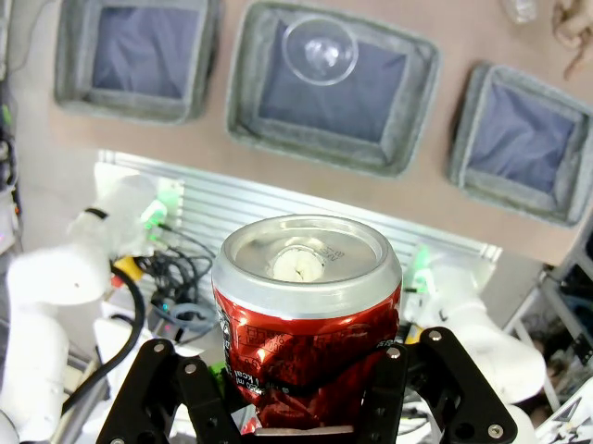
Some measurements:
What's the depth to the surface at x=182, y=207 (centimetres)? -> 80cm
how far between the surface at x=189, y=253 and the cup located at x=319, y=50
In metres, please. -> 0.59m
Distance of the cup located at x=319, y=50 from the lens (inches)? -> 19in
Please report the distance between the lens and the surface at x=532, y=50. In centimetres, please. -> 43cm
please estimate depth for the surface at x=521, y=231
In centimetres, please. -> 59cm
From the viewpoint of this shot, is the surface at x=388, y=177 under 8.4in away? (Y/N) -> N
